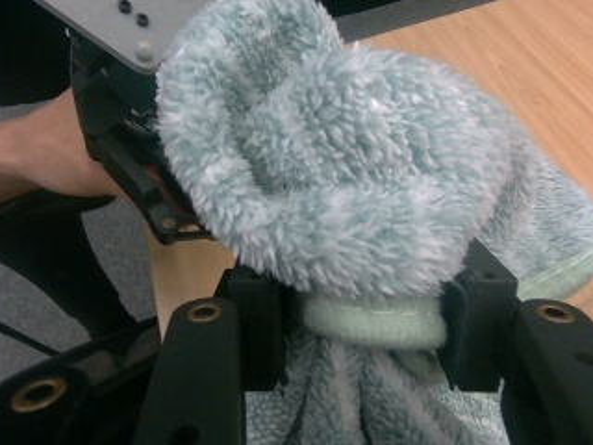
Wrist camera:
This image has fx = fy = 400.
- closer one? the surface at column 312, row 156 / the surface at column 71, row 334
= surface at column 312, row 156
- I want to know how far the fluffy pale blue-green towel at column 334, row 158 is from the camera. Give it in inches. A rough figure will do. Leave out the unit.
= 4
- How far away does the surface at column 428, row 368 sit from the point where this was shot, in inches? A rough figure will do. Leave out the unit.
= 3
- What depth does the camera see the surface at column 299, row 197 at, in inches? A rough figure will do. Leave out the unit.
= 3
